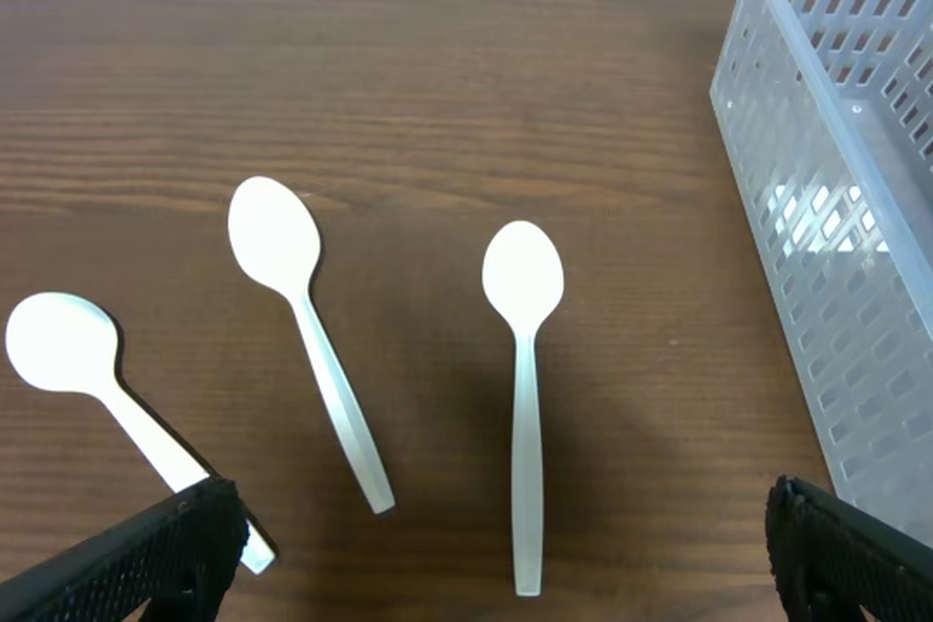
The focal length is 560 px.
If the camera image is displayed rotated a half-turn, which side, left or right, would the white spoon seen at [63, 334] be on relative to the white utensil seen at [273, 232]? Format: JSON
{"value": "right"}
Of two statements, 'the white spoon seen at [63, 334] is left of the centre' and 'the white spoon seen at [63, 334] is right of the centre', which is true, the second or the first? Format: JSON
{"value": "the first"}
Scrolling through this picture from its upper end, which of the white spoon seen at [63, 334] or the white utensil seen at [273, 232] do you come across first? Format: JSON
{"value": "the white utensil"}
